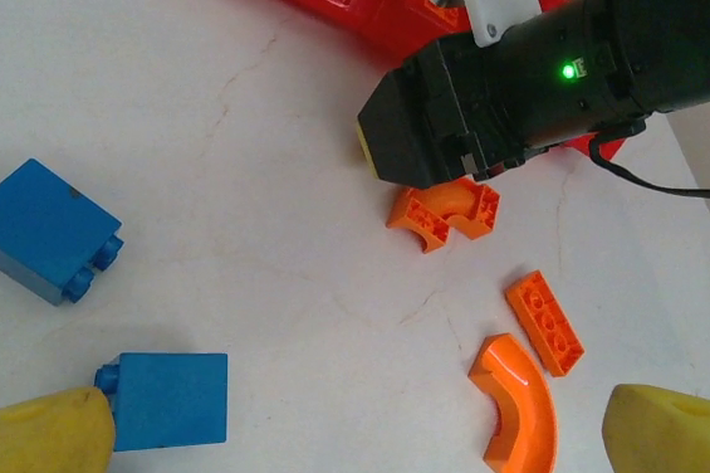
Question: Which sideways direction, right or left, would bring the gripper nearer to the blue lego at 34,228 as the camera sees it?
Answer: left

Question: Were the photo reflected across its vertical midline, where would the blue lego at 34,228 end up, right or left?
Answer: right

